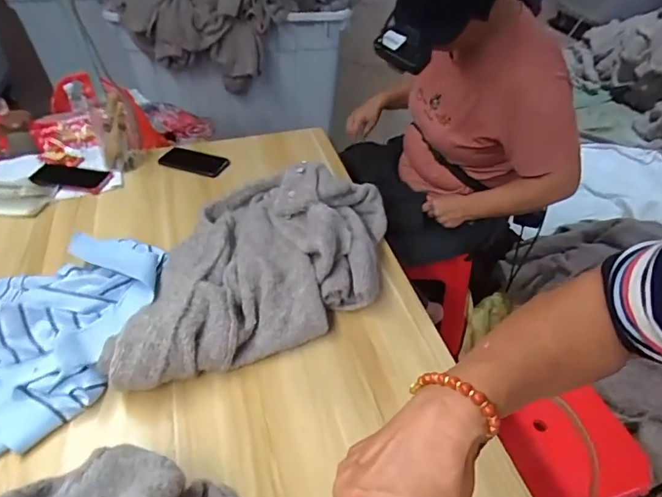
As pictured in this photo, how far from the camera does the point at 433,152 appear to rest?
1.096 metres

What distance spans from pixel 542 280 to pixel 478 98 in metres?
0.877

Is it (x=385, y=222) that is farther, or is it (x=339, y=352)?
(x=385, y=222)

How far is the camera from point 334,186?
0.893 m

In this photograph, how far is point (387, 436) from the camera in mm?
297

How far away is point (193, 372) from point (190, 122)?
0.997m

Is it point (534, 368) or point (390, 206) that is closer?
point (534, 368)

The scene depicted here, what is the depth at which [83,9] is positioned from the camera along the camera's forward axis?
1870 mm

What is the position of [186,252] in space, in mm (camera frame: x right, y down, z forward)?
(-251, 7, 821)

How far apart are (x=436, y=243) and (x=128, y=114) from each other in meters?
0.742

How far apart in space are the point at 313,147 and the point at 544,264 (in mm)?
910

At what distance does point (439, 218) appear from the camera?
3.424 feet

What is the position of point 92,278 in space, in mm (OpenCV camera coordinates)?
(-382, 49, 756)

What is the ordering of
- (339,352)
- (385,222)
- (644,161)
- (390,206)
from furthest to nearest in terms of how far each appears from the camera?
(644,161), (390,206), (385,222), (339,352)

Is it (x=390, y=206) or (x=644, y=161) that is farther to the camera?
(x=644, y=161)

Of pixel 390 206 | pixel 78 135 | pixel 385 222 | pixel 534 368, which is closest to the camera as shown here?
pixel 534 368

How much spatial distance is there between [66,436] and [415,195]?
0.859 meters

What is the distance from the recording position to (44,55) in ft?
7.684

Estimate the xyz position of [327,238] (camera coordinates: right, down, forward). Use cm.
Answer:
(-0.5, -1.5, 77.0)

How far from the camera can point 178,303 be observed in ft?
2.218

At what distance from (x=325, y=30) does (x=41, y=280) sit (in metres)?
1.439

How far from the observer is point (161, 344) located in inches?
24.94

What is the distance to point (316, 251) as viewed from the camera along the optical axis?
78.4 cm
